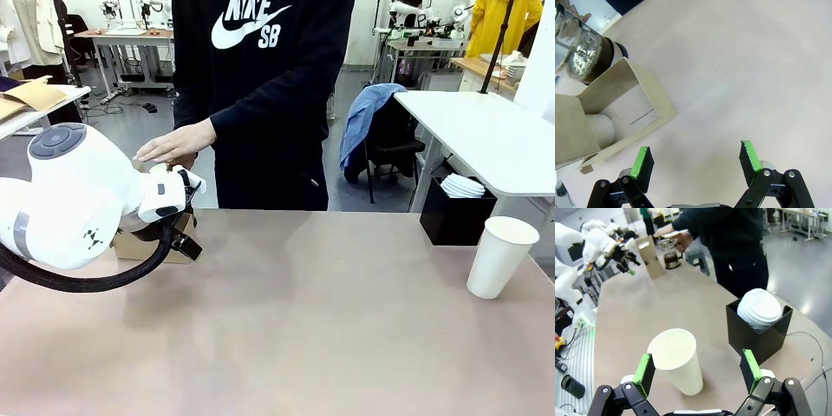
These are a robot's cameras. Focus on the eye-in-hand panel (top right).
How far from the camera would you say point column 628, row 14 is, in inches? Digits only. 10.9
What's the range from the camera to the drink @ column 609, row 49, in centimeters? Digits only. 21.2
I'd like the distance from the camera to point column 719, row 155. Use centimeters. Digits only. 23.5
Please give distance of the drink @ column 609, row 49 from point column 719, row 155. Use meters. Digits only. 0.240
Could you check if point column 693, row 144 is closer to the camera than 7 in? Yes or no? No
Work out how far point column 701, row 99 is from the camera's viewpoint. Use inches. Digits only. 9.6
